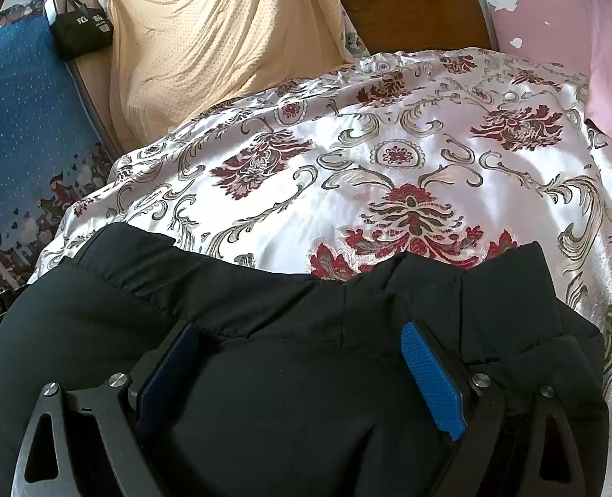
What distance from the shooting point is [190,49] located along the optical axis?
0.84 metres

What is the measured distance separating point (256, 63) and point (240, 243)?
899mm

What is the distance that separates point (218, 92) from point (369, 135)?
79.2cm

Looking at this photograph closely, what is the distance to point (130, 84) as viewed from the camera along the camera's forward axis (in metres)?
0.88

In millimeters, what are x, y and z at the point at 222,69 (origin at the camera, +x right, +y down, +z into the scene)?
(-324, -709, 858)

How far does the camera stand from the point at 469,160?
238mm

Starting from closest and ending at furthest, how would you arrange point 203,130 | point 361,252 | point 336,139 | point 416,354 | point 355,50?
1. point 416,354
2. point 361,252
3. point 336,139
4. point 203,130
5. point 355,50

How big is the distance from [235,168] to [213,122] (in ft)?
1.04

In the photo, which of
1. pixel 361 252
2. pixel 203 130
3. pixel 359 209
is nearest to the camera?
pixel 361 252

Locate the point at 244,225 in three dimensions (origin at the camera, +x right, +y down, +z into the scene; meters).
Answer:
(-0.061, -0.023, 0.264)

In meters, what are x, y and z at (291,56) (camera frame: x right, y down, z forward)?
(-0.053, -0.791, 0.909)

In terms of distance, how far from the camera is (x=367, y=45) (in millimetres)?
999

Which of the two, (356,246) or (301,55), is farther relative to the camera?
(301,55)

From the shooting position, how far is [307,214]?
23.9 cm

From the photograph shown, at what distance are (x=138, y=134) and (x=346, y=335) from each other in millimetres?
1298

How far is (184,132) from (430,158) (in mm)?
611

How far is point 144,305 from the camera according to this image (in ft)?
0.44

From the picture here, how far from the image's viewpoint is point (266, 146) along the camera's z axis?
398mm

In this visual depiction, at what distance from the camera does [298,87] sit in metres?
0.87

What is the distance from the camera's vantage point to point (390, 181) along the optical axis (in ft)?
0.80

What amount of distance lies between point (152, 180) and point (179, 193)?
115 millimetres

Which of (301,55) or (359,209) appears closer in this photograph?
(359,209)
